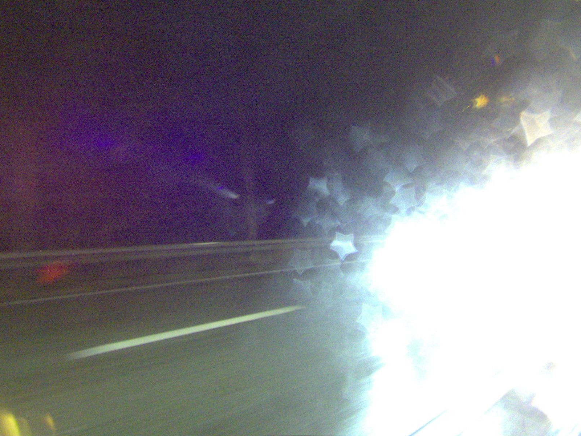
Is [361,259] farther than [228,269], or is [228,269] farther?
[361,259]

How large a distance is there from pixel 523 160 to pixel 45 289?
31.1 m

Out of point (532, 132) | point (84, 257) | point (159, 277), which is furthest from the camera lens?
point (532, 132)

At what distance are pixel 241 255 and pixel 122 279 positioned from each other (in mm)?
4262

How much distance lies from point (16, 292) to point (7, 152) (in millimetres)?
5304

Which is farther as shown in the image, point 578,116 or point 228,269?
point 578,116

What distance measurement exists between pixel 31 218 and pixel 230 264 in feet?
19.7

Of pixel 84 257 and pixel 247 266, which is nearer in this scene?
pixel 84 257

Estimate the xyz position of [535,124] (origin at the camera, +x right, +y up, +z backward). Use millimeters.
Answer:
(20591, 7571, -29567)

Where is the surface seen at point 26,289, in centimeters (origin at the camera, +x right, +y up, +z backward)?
(-514, -135, -723)

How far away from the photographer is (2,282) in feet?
25.1

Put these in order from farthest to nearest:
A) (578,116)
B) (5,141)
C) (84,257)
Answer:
(578,116)
(5,141)
(84,257)

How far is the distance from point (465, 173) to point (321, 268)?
57.5m

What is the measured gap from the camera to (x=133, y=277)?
8902 mm

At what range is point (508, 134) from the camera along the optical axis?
96.8 ft

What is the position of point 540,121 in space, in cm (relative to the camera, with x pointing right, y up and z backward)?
(1871, 690, -2632)

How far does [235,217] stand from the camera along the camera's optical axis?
84.9 feet

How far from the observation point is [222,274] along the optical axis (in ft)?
29.6

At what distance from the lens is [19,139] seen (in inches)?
406

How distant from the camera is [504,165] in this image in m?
32.4

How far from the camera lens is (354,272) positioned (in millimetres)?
9720

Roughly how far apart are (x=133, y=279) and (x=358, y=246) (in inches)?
371

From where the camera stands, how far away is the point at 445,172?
58.5 meters
